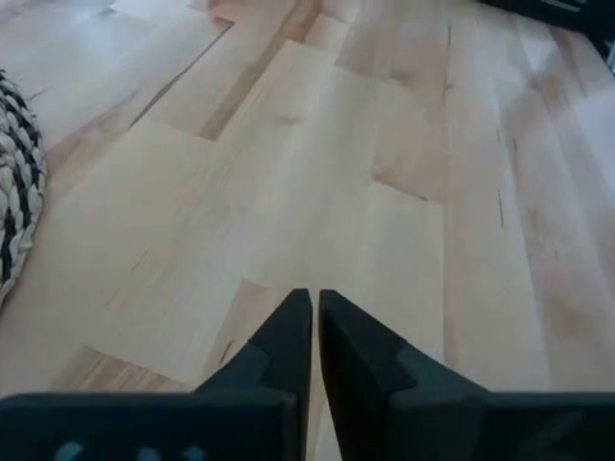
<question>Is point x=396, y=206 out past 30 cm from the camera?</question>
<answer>No</answer>
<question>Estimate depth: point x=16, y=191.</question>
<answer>16.1 cm</answer>
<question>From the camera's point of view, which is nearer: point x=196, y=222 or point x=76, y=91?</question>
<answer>Point x=196, y=222</answer>
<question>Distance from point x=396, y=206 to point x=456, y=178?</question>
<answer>5.6 cm</answer>
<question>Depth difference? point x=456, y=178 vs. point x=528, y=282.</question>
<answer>4.7 cm</answer>
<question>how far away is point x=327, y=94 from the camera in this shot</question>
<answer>28.8 cm</answer>
